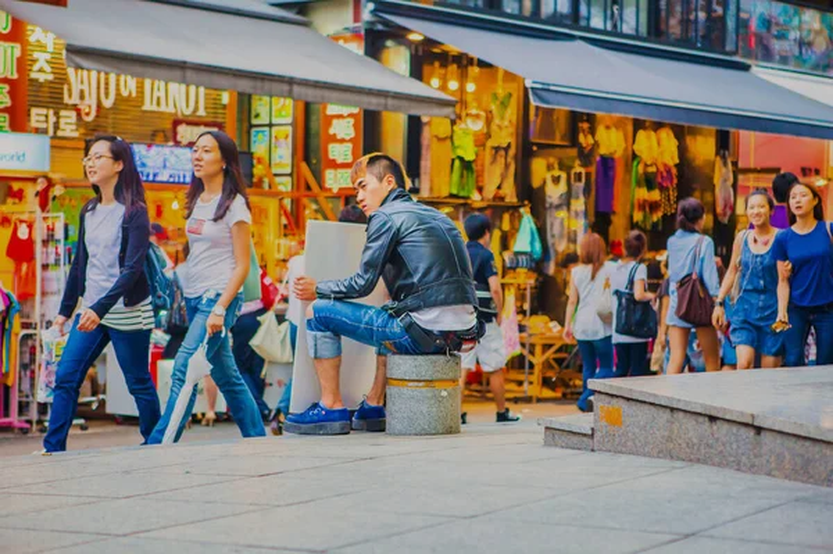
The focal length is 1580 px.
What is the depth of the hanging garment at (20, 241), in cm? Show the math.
Edge pixels: (20, 219), (20, 263)
True size ≈ 35.7 cm
Apparent size = 263 − 219 = 44 px
Distance = focal length × true size ÷ apparent size = 1580 × 35.7 ÷ 44 = 1282.0 cm
